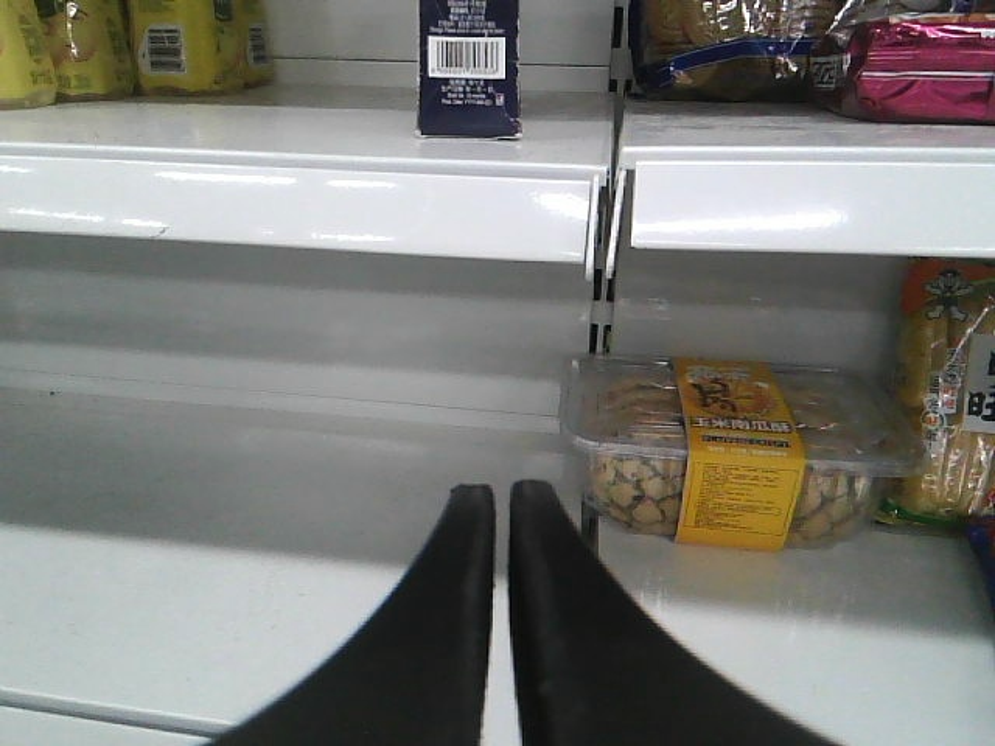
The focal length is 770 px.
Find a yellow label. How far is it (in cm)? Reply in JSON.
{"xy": [743, 474], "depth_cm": 50.2}
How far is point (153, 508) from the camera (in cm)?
59.7
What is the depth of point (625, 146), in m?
0.26
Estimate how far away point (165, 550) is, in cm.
55.1
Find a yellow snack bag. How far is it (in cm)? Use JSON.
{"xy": [184, 39], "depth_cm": 48.8}
